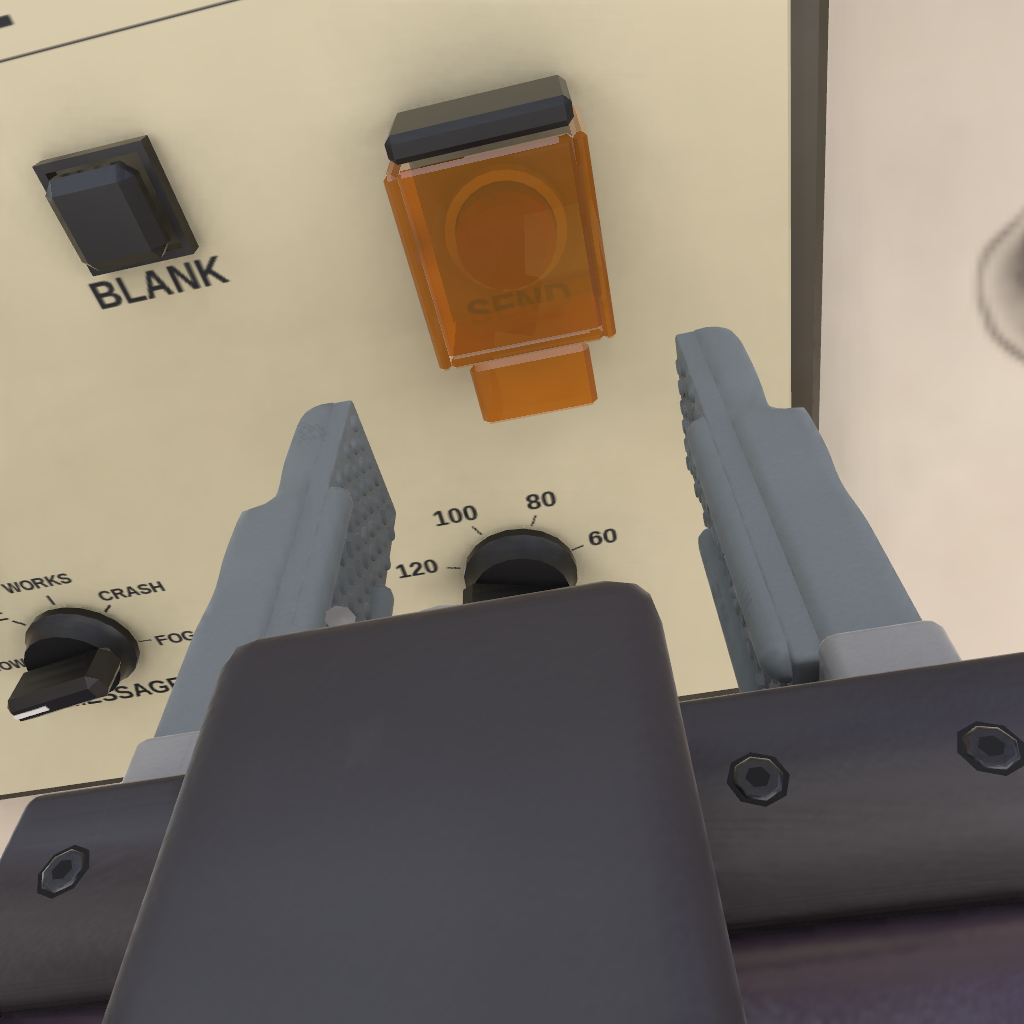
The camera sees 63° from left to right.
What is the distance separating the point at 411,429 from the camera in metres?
0.24

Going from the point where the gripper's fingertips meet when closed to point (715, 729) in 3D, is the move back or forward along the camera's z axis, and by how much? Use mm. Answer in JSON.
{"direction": "back", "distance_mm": 87}

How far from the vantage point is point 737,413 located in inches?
4.77

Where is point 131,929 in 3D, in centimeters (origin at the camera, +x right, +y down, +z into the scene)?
(-3.1, 3.4, 6.8)

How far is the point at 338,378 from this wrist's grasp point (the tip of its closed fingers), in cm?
9.3

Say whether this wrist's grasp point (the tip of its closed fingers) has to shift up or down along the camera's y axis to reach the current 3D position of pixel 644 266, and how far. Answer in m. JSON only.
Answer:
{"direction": "up", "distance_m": 0.048}

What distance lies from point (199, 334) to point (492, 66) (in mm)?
103

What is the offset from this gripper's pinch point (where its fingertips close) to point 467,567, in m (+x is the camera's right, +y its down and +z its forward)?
(-0.017, 0.034, 0.115)

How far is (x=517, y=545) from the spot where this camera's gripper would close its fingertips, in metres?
0.11

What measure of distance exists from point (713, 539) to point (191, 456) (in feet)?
0.57

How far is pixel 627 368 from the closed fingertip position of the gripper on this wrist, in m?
0.08

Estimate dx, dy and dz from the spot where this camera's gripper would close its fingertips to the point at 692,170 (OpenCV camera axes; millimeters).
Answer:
(41, -66, 41)

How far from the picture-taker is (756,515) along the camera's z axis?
0.344ft

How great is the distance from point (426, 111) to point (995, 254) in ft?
0.75

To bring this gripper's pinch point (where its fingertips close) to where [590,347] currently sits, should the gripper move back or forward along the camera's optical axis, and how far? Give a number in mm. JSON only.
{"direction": "forward", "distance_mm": 70}

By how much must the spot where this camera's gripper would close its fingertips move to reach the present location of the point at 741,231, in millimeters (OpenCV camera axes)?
(55, -55, 51)

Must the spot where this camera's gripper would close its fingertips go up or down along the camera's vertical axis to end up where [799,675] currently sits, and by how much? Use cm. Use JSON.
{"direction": "down", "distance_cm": 3.3}

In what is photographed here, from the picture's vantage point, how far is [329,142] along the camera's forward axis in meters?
0.19

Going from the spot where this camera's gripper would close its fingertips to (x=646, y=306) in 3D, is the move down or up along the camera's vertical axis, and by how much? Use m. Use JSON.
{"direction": "up", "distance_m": 0.039}

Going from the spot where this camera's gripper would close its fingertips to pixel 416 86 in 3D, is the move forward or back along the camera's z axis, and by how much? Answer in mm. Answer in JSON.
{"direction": "forward", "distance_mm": 29}
